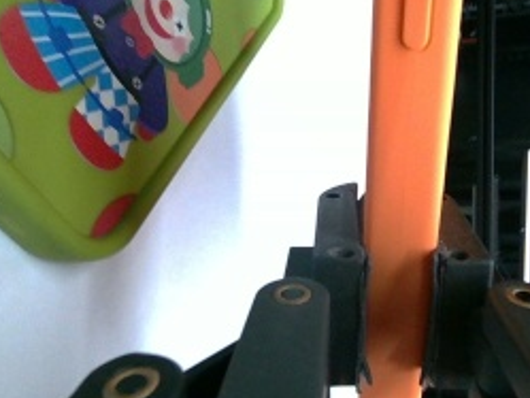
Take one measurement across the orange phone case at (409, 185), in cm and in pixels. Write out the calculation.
Physical size ~ 1.2 cm
Opposite edges: (366, 183), (441, 187)
Size in pixels = sqrt((441 - 366)**2 + (187 - 183)**2) = 75 px
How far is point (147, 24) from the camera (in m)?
0.130
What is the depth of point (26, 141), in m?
0.096
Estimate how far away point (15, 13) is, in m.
0.094
